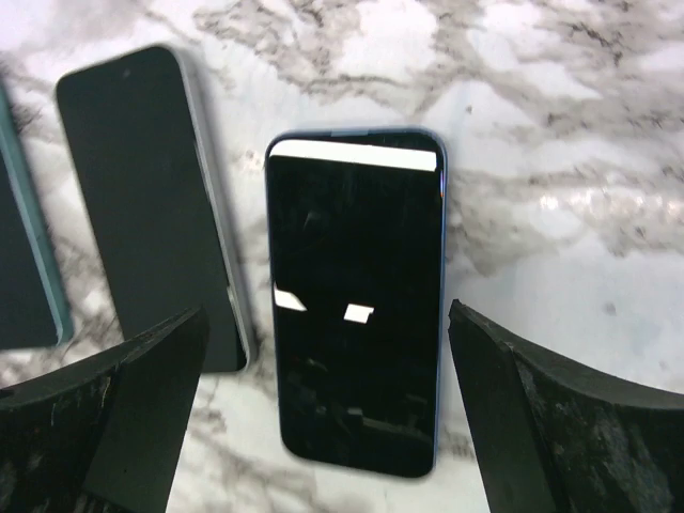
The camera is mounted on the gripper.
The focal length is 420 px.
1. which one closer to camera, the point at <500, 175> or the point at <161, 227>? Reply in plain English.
The point at <500, 175> is closest.
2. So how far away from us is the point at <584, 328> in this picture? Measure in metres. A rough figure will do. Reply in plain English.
0.16 m from the camera.
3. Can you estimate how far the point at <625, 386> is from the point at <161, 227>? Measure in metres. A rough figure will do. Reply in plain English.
Around 0.18 m, point to point.
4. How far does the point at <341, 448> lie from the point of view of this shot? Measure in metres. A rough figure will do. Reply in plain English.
0.19 m from the camera.
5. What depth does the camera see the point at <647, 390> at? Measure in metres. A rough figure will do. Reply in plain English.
Somewhere near 0.07 m.
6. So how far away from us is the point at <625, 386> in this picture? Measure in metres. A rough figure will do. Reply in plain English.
Around 0.08 m.
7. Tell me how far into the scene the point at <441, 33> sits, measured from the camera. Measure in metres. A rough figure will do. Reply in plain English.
The depth is 0.15 m.
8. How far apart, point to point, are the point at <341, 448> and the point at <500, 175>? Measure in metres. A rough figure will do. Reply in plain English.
It comes to 0.13 m.
